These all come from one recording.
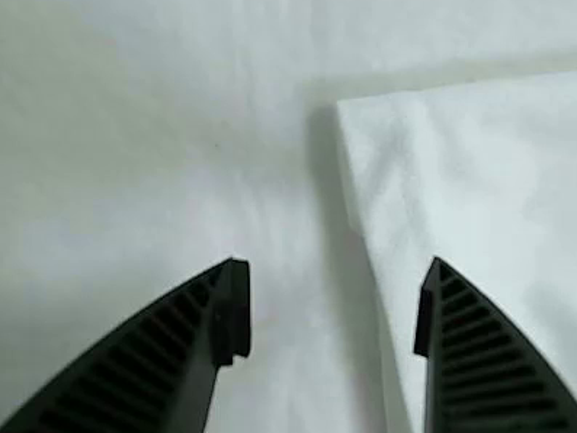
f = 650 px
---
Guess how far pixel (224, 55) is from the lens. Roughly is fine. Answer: 14 centimeters
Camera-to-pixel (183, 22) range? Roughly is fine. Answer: 14 centimeters
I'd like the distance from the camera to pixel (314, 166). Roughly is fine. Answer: 15 centimeters
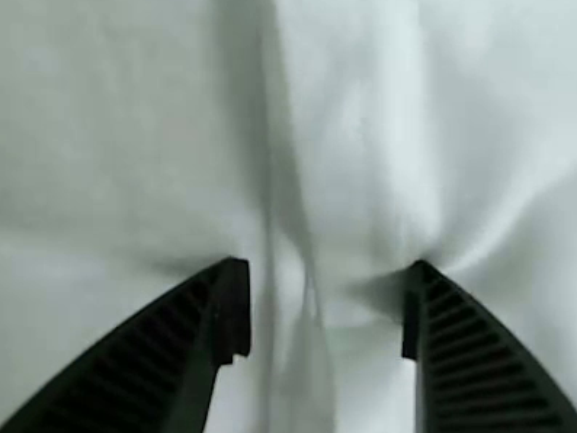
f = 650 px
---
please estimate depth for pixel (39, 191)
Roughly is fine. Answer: 13 centimeters
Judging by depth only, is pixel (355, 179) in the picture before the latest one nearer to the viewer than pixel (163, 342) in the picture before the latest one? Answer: Nope
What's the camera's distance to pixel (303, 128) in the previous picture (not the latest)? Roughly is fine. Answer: 14 centimeters
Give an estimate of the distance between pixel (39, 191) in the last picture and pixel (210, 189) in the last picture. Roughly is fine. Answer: 3 centimeters
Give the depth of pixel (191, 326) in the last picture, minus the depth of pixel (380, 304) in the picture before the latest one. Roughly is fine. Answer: -5 centimeters
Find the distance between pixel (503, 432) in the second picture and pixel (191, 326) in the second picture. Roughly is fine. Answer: 5 centimeters
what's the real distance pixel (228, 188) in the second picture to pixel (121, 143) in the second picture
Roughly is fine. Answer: 2 centimeters
